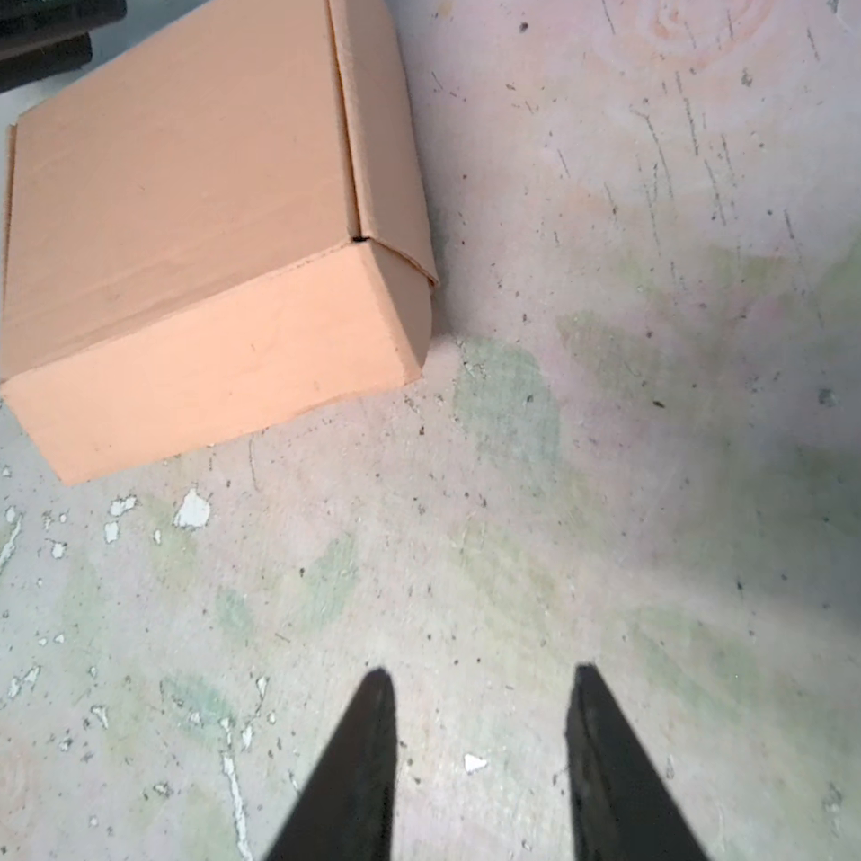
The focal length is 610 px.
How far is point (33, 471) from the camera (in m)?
0.262
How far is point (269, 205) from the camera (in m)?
0.174
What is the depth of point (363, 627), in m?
0.195
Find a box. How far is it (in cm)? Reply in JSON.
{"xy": [220, 247], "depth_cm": 17.9}
